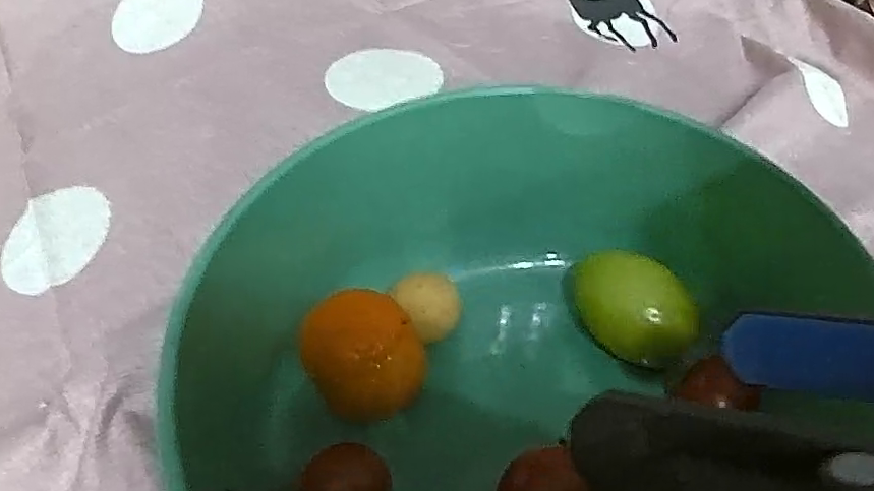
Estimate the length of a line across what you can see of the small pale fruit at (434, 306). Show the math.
Actual size ≈ 2.6 cm
Endpoints: (412, 274), (452, 332)
Apparent size = √((452 − 412)² + (332 − 274)²) = 70 px
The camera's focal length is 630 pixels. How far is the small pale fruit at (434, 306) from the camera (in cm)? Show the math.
Distance from the camera = focal length × actual size / apparent size = 630 × 2.6 / 70 = 23.4 cm
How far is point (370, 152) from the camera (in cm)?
19.7
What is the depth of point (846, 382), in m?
0.116
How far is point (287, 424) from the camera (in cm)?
19.1
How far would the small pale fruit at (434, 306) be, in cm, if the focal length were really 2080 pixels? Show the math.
Distance from the camera = focal length × actual size / apparent size = 2080 × 2.6 / 70 = 77.3 cm
